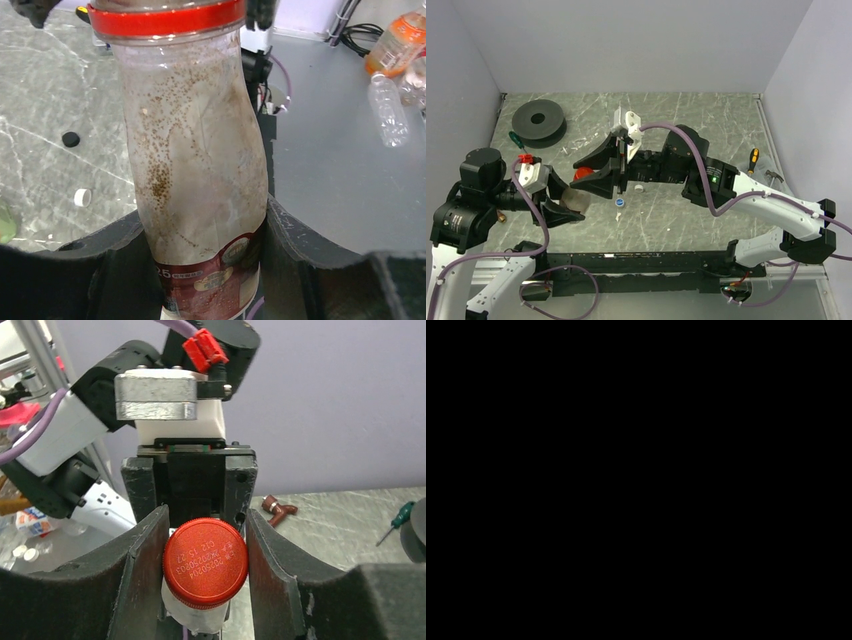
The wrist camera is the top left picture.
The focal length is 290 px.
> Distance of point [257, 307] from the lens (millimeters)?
Around 430 mm.
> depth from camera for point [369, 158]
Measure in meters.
Estimated at 0.605 m.
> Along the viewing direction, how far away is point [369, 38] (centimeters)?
Point [369, 38] sits about 82.9 cm away.
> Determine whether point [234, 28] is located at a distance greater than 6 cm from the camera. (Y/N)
Y.
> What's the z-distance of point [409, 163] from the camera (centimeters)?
Depth: 60.8 cm.
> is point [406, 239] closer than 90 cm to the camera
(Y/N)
Y.
